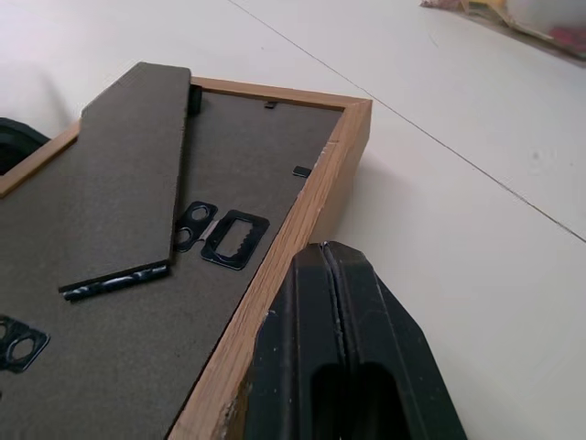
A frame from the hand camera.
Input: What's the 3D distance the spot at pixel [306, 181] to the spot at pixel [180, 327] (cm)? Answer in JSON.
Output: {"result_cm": 6.1}
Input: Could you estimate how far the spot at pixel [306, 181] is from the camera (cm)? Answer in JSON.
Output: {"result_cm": 12.4}
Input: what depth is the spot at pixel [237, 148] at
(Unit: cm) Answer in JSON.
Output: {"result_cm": 14.4}
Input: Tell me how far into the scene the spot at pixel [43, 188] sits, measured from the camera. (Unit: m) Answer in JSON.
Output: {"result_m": 0.138}
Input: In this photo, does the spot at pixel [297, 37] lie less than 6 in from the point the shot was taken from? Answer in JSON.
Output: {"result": false}
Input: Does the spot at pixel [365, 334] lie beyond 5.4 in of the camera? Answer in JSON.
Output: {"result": false}
